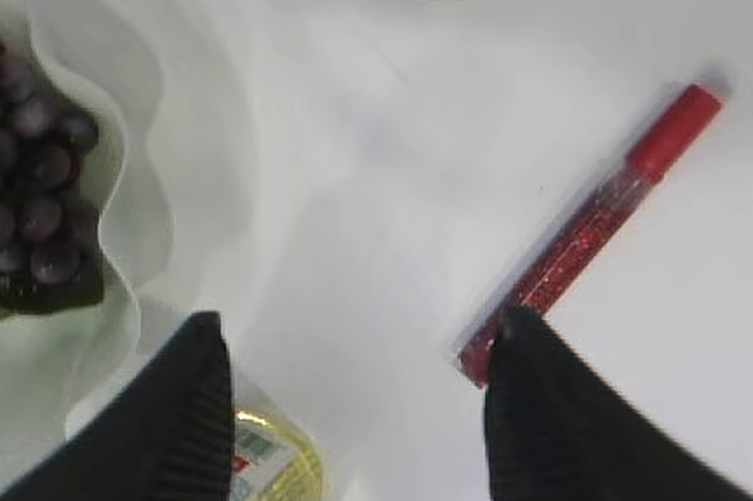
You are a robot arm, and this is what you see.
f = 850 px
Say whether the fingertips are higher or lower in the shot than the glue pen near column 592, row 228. lower
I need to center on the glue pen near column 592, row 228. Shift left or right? right
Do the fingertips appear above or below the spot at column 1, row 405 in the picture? above
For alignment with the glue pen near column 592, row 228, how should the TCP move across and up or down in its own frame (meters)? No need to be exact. right: 0.08 m and down: 0.07 m
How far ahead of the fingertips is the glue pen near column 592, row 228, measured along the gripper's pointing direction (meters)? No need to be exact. 0.15 m
